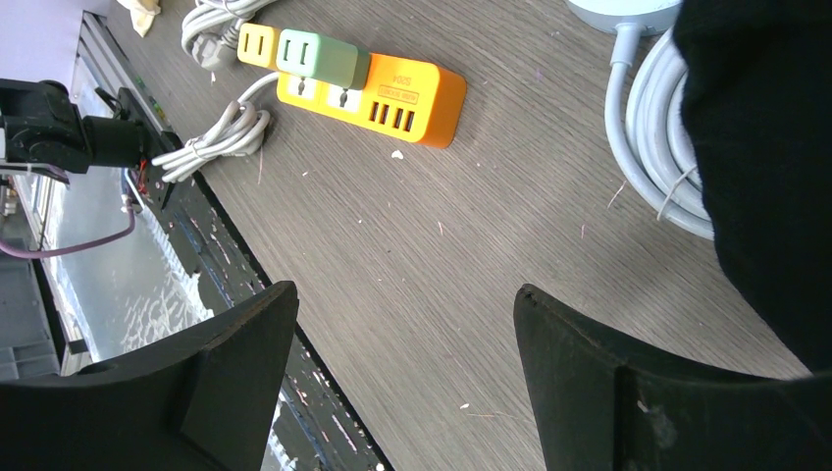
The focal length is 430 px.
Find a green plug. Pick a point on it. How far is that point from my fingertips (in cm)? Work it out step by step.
Where the fingertips would meet: pixel (402, 292), depth ≈ 14.9 cm
Green plug: pixel (319, 58), depth ≈ 25.0 cm
Forward = object depth − fingertip depth = 25.0 − 14.9 = 10.1 cm
Right of the fingertips ≈ -5.1 cm
Down from the fingertips ≈ -12.6 cm
Straight-line distance = √(forward² + right² + down²) = √(10.1² + (-5.1)² + (-12.6)²) = 16.9 cm
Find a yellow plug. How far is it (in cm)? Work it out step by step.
Position in the image: (258, 36)
Edges: (256, 65), (263, 25)
Apparent size = √((263 − 256)² + (65 − 25)²) = 41 px
True size ≈ 2.6 cm
Depth = focal length × true size ÷ apparent size = 430 × 2.6 ÷ 41 = 27.3 cm
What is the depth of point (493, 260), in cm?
27.2
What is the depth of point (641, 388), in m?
0.068
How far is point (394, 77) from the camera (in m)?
0.270
